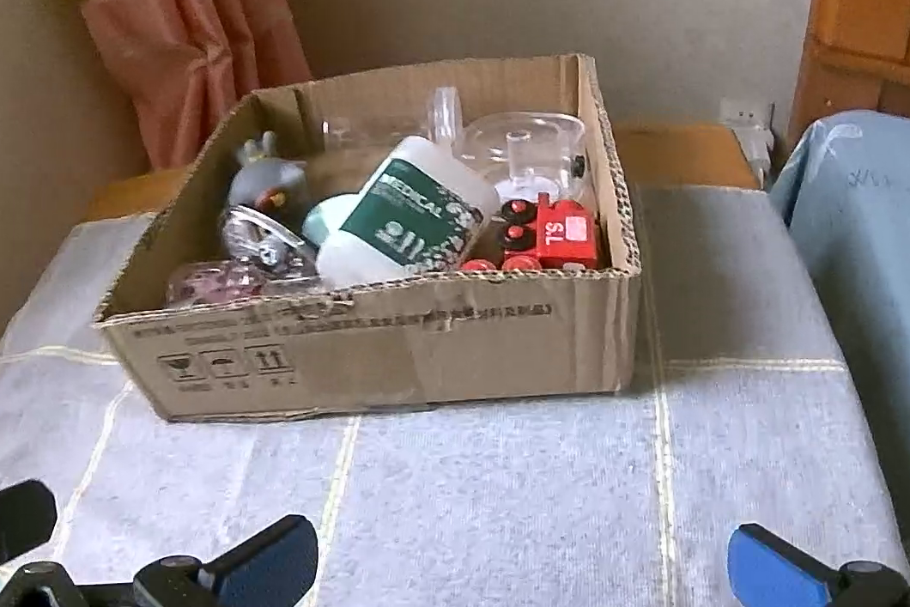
Ignoring left and right, is the cardboard box seen at (449, 336) up or down from the green label seen at (415, 220) in the picture?
A. up
B. down
B

Compared with 40 mm, is the green label seen at (415, 220) wider?
A. Yes
B. No
A

